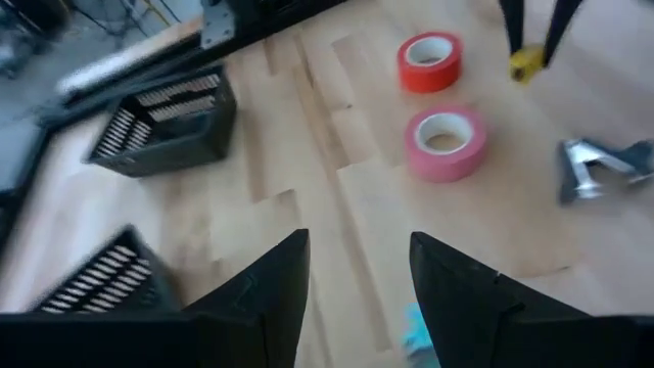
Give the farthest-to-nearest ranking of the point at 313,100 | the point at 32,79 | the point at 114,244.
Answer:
the point at 32,79 → the point at 313,100 → the point at 114,244

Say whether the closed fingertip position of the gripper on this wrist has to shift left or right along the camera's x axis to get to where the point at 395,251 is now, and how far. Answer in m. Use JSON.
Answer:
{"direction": "right", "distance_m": 0.039}

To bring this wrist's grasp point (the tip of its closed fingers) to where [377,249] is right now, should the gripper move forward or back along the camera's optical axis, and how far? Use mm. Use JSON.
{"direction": "forward", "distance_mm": 143}

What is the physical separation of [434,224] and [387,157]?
76mm

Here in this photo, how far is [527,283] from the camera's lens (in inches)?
8.24

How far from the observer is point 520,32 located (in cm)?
23.9

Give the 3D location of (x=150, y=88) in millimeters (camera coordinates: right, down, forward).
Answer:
(-216, -120, 397)

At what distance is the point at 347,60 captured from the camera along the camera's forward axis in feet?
1.254

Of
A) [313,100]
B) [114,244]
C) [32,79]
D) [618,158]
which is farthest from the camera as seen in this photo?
[32,79]

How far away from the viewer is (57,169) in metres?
0.458

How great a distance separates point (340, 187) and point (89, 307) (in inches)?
9.29

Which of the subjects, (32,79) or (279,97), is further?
(32,79)

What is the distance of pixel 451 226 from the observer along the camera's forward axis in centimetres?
24.4

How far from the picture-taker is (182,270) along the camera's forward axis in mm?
300

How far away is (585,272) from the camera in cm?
20.2

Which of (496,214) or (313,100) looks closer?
(496,214)

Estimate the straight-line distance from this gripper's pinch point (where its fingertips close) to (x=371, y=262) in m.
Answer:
0.146

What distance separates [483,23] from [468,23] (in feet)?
0.051

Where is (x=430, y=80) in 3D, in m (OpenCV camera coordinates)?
(0.094, -0.101, 0.309)

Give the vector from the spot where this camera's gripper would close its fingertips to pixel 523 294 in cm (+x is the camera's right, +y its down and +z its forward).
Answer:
(2.8, 0.2, -4.5)

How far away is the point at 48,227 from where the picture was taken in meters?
0.396

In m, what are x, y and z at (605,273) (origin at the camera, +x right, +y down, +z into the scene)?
(0.168, 0.052, 0.199)

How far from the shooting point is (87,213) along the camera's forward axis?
1.269ft

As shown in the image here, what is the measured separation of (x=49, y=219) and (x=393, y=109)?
1.416 ft

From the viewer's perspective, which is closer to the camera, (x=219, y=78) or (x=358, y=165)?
(x=358, y=165)

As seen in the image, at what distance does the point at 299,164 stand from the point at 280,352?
0.258 meters

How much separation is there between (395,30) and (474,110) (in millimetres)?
159
